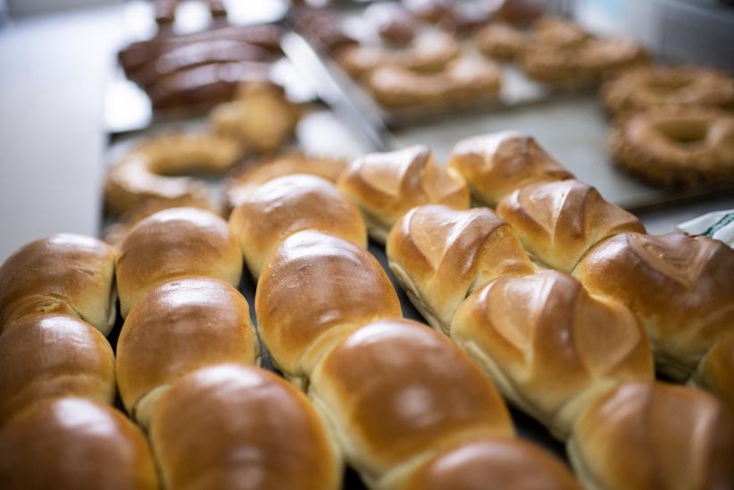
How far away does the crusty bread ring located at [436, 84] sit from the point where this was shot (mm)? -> approximately 818mm
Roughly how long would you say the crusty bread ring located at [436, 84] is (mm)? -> approximately 118mm
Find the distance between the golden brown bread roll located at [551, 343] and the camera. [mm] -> approximately 388mm
